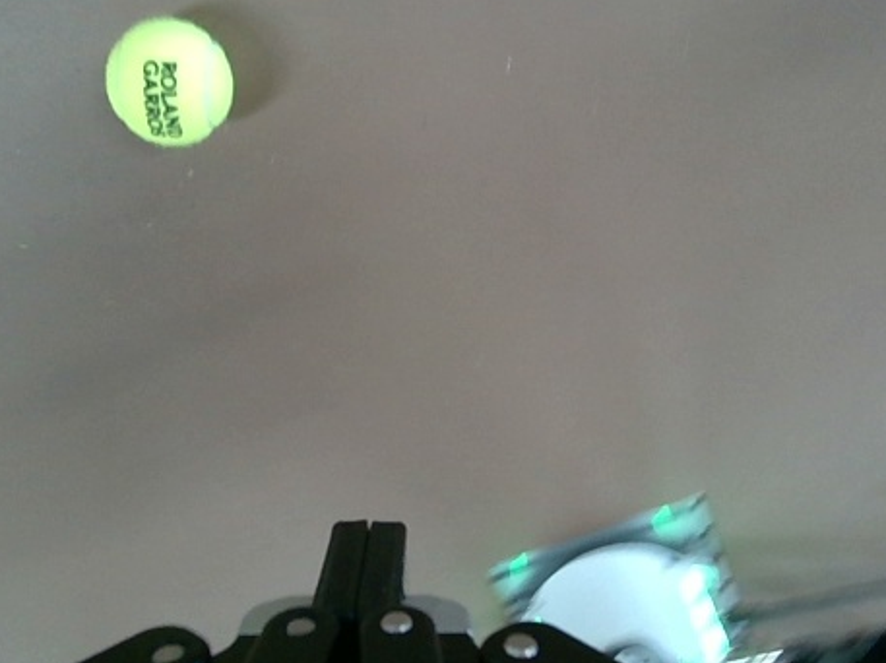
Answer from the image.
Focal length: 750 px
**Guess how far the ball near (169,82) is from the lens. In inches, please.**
The ball near (169,82) sits 15.6in from the camera.

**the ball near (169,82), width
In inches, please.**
Side to side, the width of the ball near (169,82) is about 2.6in.

